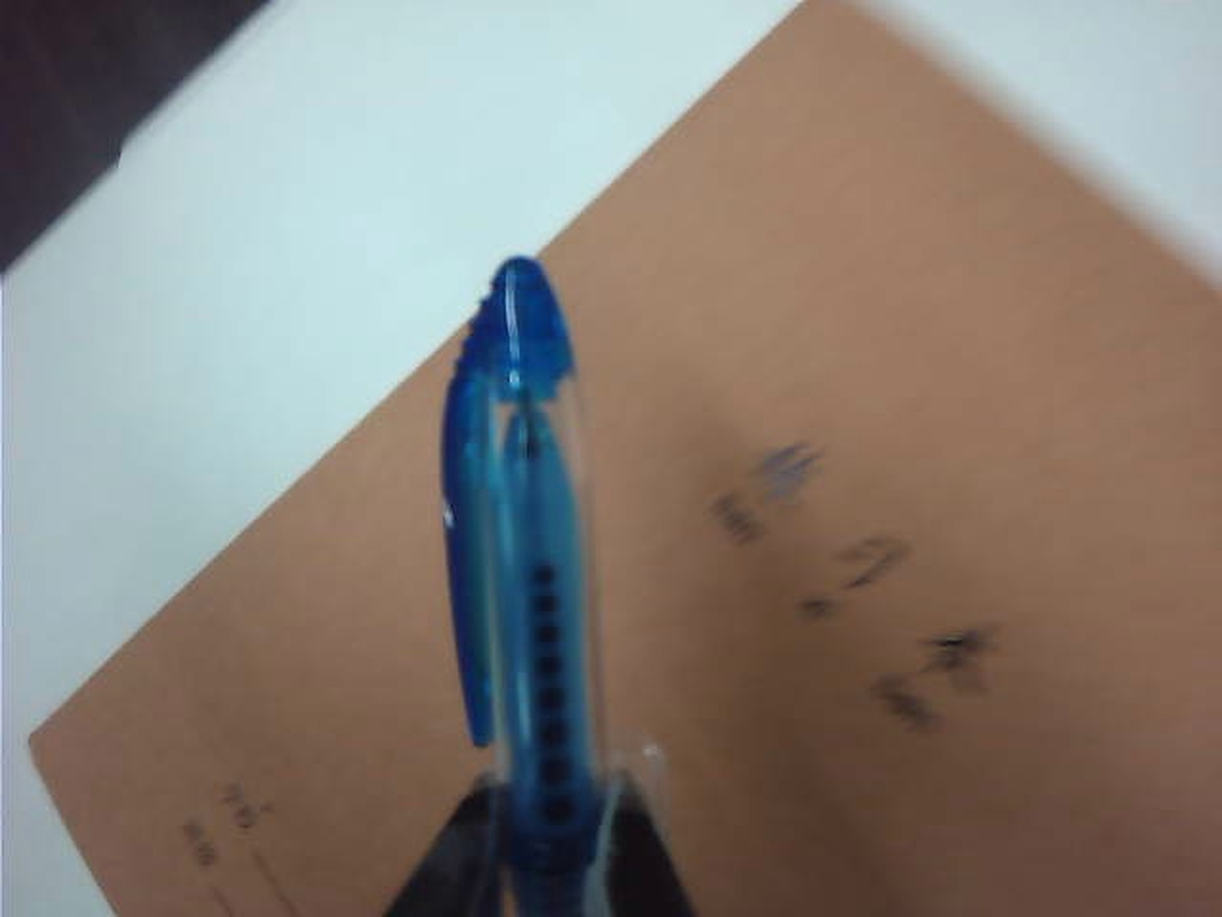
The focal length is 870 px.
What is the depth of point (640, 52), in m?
0.194
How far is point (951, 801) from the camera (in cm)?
15.2
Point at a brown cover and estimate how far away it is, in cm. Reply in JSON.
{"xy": [917, 383], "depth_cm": 16.5}
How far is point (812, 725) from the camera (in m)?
0.159
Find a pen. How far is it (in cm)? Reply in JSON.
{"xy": [520, 575], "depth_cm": 8.5}
